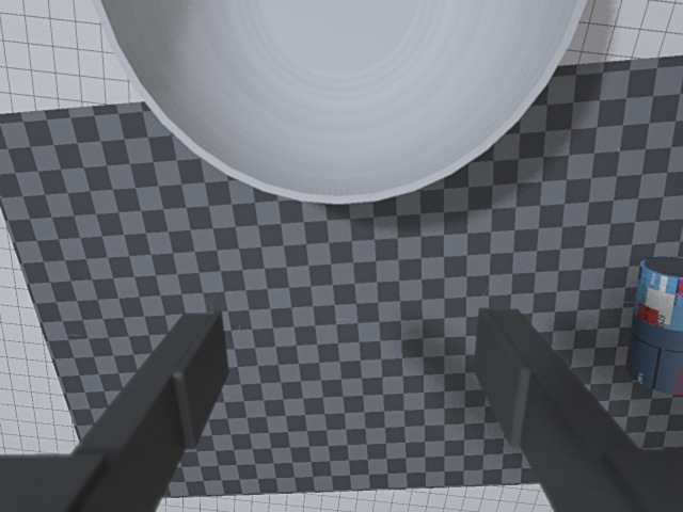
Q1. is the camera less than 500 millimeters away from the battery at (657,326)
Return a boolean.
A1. true

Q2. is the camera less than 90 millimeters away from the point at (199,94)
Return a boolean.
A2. false

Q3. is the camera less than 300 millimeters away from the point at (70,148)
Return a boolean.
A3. true

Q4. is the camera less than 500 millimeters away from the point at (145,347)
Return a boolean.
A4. true

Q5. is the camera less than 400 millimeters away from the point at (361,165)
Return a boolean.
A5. true

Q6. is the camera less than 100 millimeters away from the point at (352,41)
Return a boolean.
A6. false

